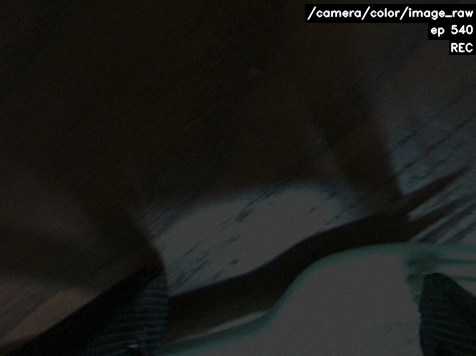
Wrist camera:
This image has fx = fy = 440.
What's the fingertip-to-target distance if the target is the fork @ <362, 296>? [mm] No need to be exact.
Estimated at 21 mm.
